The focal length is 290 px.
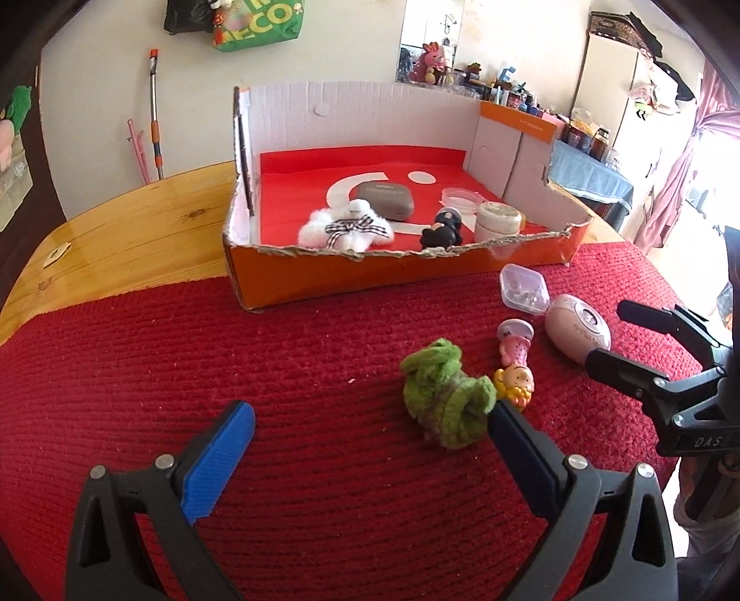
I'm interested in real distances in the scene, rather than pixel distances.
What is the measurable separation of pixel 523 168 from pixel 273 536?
35.8 centimetres

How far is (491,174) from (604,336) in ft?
0.813

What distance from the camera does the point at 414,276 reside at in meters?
0.165

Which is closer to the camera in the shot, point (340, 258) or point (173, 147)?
point (340, 258)

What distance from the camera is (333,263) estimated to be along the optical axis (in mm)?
127

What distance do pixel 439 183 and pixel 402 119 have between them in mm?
90

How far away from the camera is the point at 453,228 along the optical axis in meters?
0.179

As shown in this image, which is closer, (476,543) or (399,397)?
(476,543)

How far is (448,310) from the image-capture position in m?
0.162

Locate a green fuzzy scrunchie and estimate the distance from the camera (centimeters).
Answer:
(444, 400), 10.0 centimeters

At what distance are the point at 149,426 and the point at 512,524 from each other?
0.564 feet

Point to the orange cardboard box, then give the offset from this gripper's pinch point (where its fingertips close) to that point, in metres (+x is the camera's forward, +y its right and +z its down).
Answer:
(370, 273), offset (0.016, 0.000, -0.059)

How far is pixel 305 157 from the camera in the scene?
0.870 ft

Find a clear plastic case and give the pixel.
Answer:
(525, 289)

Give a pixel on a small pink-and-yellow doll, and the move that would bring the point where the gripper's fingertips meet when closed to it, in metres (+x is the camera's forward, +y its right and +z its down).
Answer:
(514, 365), offset (-0.009, 0.069, -0.013)

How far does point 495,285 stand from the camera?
0.596 ft

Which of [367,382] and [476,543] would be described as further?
[367,382]

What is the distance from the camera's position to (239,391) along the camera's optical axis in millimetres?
119

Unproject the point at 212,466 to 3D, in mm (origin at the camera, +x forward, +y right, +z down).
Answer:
(70, -49, 45)

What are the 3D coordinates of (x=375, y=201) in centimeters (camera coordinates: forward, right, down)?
(20.8, 0.4, -9.3)

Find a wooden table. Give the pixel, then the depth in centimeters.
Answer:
(139, 231), 21.0 centimeters

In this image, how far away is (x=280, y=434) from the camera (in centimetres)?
10.9
